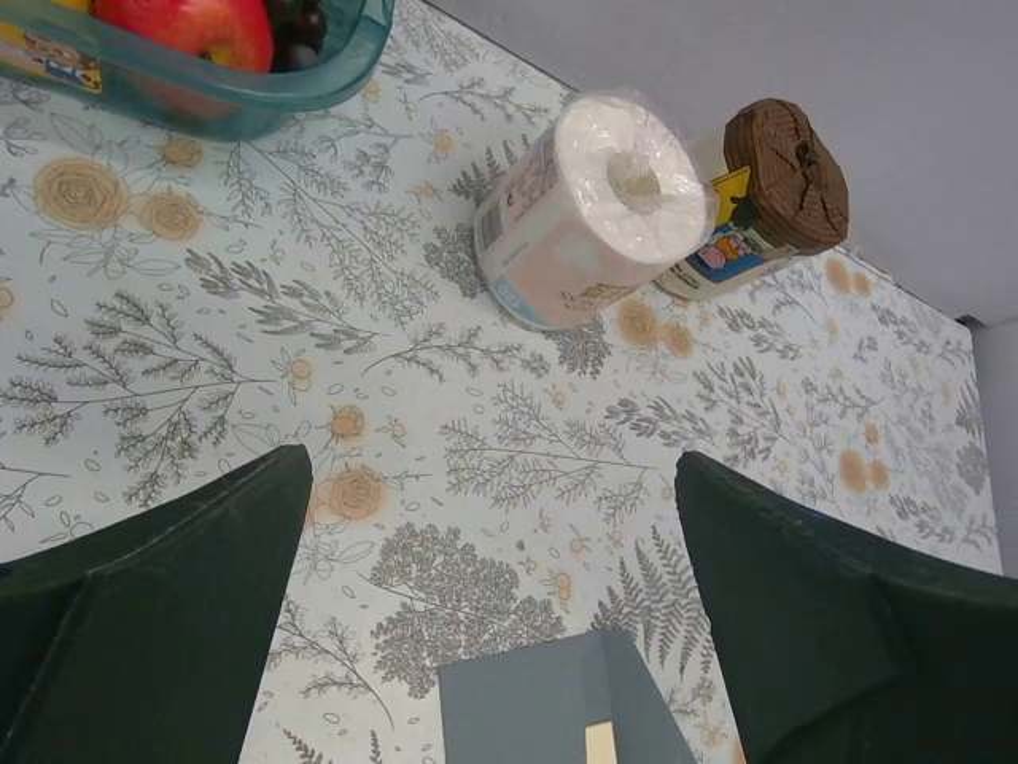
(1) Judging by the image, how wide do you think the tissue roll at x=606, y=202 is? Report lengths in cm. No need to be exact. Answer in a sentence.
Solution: For the tissue roll at x=606, y=202, the width is 10 centimeters.
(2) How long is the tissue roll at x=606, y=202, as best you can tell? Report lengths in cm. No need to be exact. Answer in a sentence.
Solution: The object referred to as the tissue roll at x=606, y=202 is roughly 14 centimeters long.
